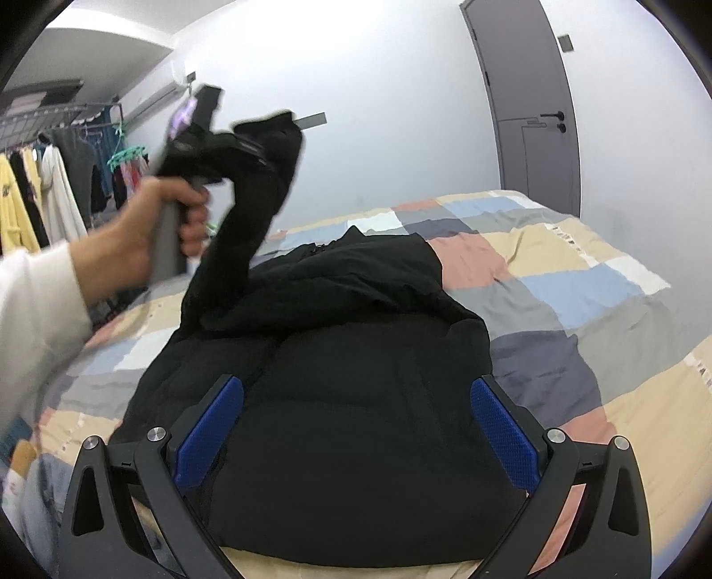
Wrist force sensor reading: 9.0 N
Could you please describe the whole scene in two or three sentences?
A black garment is spread out on a bed with a multicoloured patchwork-style cover, and a hand on the left holds a dark device next to a raised part of the garment. Clothes hang on a rack at the left, and a grey door stands in the pale wall at the back. Two gripper fingers with blue pads are visible at the bottom of the view.
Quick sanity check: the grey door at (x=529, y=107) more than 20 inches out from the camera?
yes
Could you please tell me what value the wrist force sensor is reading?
9.0 N
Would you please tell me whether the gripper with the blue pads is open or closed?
It is open.
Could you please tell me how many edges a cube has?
A cube has twelve edges.
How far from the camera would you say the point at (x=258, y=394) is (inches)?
11.9 inches
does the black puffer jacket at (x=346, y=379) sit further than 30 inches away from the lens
no
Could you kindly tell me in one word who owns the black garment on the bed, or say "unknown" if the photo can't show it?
Unknown
